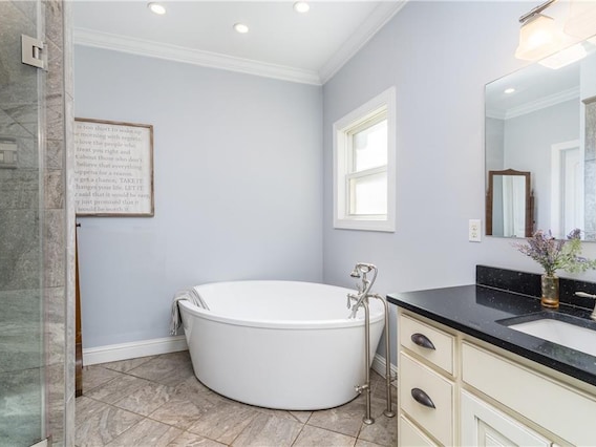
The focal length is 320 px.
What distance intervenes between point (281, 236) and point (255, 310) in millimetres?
769

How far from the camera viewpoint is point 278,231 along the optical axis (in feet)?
10.7

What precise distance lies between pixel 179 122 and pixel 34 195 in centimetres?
199

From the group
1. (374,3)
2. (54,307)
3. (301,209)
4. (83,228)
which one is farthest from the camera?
(301,209)

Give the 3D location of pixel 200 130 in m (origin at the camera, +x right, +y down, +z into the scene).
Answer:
(-0.89, -0.86, 2.99)

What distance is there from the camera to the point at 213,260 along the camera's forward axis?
9.96ft

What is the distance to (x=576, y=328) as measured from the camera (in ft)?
3.34

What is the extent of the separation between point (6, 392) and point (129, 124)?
2.24 meters

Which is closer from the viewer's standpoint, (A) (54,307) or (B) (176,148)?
(A) (54,307)

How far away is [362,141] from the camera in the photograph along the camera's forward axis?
2.95 m

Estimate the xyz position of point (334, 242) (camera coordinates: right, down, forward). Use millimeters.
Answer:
(361, 192, 3153)

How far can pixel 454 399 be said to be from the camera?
1.03m

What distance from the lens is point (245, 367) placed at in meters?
1.99

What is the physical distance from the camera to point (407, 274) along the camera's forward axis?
2130 millimetres

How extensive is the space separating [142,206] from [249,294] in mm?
1208

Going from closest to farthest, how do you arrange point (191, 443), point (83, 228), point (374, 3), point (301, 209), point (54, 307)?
point (54, 307)
point (191, 443)
point (374, 3)
point (83, 228)
point (301, 209)

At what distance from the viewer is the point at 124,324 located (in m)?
2.79

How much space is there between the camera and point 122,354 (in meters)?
2.77

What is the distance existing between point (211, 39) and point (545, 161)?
8.53ft

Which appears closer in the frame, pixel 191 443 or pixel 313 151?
pixel 191 443

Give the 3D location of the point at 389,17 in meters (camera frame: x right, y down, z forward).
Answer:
(0.65, -1.46, 2.24)

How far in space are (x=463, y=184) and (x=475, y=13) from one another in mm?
869

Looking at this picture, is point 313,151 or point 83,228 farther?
point 313,151
